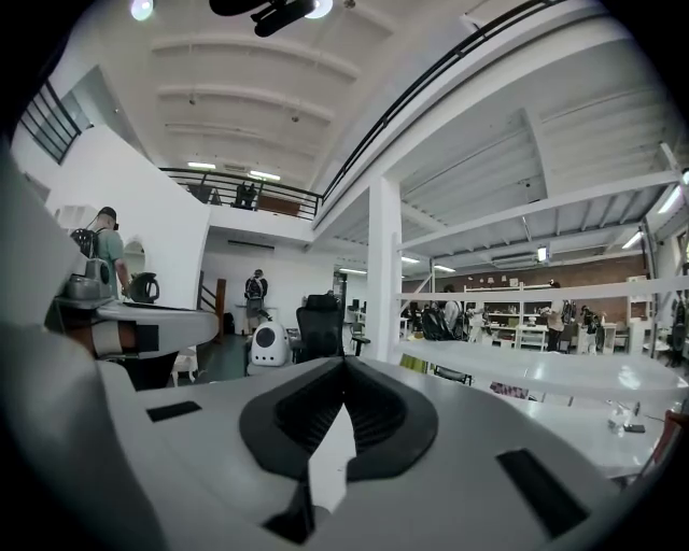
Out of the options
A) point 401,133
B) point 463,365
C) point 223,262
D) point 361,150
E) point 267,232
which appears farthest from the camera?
point 223,262

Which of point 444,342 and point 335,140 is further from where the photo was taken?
point 335,140

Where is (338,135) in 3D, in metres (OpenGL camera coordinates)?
(-0.175, 3.273, -3.058)

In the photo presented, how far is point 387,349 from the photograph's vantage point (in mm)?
1256

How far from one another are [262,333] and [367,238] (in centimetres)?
304.1

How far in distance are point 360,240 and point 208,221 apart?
10.144ft

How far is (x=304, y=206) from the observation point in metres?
3.542

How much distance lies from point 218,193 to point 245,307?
8.817ft

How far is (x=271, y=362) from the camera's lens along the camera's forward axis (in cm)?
119.2

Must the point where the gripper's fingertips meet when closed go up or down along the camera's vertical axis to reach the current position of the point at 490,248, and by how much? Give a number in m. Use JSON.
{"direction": "up", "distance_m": 0.288}

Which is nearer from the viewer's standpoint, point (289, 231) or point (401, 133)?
point (401, 133)

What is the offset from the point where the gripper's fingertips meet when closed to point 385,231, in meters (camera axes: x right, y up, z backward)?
(0.353, 0.441, -1.259)

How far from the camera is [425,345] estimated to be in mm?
1160

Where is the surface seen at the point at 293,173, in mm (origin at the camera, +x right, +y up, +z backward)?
(-2030, 3954, -5488)

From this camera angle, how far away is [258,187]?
308.1 cm

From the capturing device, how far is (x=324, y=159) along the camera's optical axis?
3.816m

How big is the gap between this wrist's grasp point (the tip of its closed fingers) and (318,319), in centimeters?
155.4

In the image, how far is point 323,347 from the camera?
1.514 m

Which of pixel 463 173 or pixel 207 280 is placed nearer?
pixel 463 173

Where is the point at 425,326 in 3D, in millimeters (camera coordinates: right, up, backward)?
(748, -473, -1403)

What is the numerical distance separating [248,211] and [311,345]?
2.977 meters

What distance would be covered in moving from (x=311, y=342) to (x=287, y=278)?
304.1cm

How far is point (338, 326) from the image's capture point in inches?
64.26

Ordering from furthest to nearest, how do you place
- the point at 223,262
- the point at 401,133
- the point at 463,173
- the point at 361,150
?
the point at 223,262 > the point at 361,150 > the point at 463,173 > the point at 401,133

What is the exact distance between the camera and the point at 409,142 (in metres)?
1.079

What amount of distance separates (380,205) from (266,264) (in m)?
3.530

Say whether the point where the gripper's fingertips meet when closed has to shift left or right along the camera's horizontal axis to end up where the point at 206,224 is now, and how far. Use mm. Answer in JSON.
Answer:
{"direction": "left", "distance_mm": 1628}
